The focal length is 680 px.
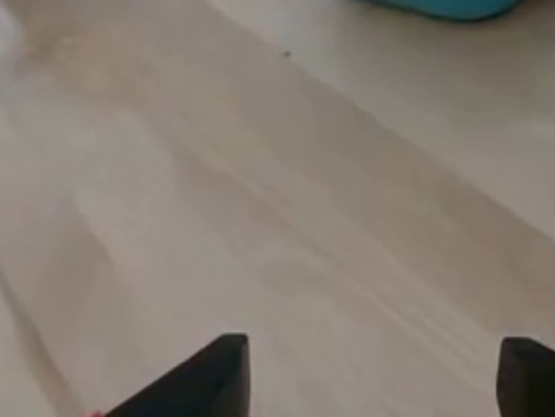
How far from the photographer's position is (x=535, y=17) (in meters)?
0.349

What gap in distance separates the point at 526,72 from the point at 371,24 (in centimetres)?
9.8

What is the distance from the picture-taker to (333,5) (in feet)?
1.335

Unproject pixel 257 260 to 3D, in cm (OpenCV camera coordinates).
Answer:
(-0.9, 2.3, 30.4)

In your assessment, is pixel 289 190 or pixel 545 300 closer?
pixel 545 300

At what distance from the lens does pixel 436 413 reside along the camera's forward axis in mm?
236

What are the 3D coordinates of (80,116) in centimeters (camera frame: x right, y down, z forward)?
(-11.5, -5.4, 41.1)

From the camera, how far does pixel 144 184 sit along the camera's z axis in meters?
0.358

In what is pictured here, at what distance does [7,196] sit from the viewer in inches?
15.14

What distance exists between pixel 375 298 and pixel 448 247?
0.037 m

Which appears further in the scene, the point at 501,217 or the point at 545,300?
the point at 501,217

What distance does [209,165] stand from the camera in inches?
13.87

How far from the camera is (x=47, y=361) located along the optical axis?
30.3 centimetres

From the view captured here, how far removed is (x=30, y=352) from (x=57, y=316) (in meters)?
0.020

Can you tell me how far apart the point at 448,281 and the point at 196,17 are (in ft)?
0.848

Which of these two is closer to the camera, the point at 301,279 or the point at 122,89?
the point at 301,279

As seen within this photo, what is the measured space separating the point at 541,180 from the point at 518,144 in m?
0.024

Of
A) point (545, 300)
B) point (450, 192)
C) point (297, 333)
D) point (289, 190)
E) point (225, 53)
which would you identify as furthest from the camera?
point (225, 53)

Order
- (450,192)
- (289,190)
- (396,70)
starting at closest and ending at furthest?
(450,192) < (289,190) < (396,70)

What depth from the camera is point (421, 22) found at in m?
0.375

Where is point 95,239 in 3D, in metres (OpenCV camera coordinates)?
(-0.090, 0.015, 0.343)

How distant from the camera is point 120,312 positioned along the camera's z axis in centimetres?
30.8
